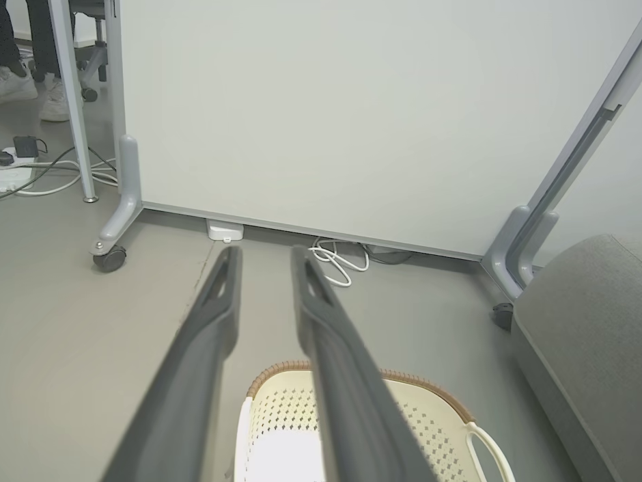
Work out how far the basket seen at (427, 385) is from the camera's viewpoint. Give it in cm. 47.5
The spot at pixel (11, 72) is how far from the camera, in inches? 51.3
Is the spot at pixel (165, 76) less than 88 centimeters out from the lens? yes
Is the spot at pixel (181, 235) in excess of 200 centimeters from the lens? no
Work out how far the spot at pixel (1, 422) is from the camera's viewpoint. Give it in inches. 16.0
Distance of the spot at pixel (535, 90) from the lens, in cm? 70.9
